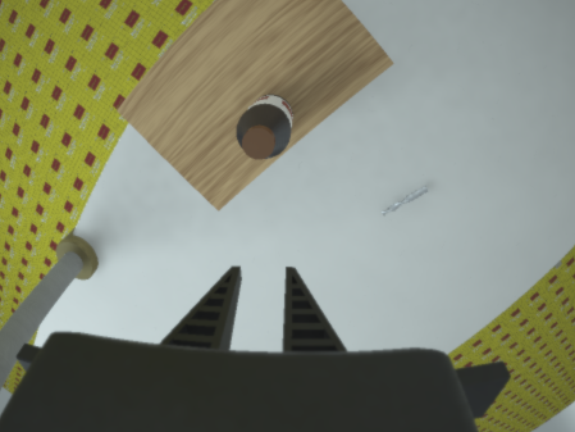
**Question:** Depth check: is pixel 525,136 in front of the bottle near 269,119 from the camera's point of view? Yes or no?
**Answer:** No

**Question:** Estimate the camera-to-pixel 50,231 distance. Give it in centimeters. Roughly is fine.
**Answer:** Roughly 163 cm

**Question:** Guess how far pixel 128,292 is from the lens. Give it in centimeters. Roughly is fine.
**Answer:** Roughly 60 cm

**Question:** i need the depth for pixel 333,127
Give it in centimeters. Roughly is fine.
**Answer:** Roughly 45 cm

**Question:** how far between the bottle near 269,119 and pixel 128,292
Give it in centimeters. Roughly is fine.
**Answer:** Roughly 47 cm

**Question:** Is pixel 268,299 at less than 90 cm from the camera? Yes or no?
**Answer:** Yes

